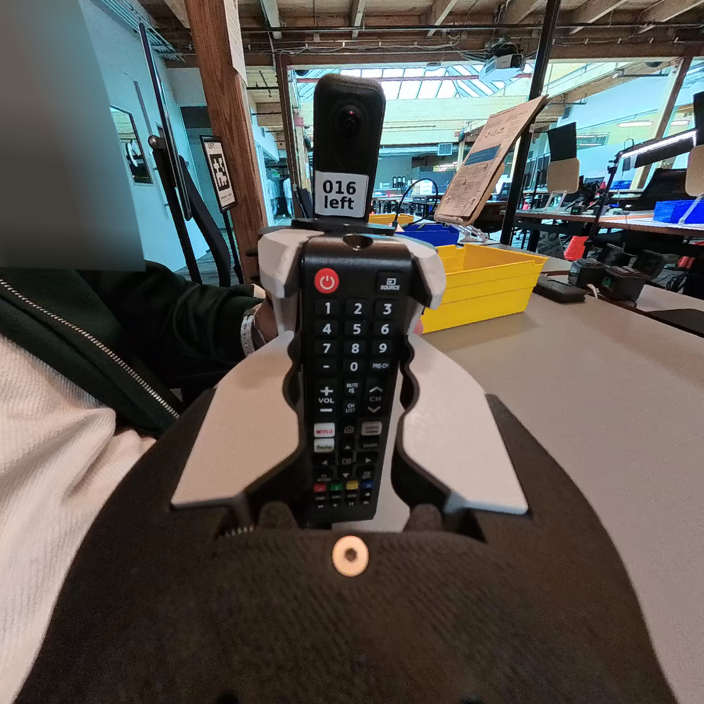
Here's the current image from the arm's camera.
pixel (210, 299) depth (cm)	36.1
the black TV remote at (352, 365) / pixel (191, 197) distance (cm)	109.2
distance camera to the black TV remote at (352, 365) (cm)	13.0
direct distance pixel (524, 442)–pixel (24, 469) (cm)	24.2
